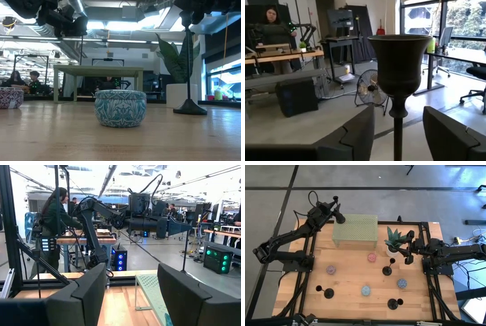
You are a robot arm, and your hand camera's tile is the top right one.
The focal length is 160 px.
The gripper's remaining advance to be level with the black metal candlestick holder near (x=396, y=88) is 0.6 centimeters.
